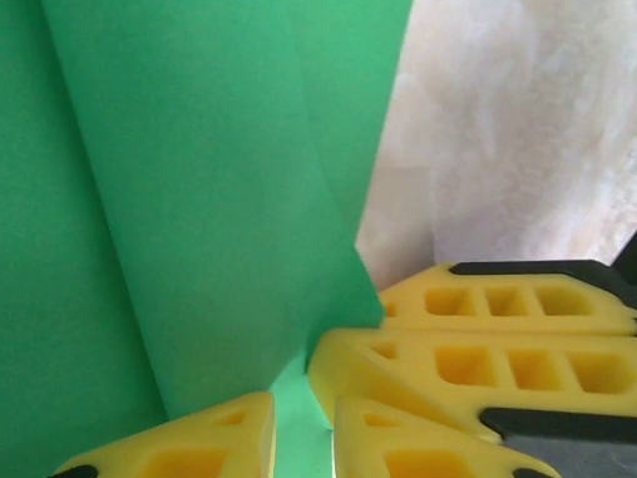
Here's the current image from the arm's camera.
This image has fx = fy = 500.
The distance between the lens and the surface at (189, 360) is 0.08 metres.
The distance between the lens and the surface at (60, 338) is 0.07 metres.
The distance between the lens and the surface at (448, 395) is 0.08 metres.
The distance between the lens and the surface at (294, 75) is 0.08 metres.
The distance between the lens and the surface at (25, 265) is 0.06 metres.
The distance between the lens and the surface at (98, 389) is 0.07 metres.
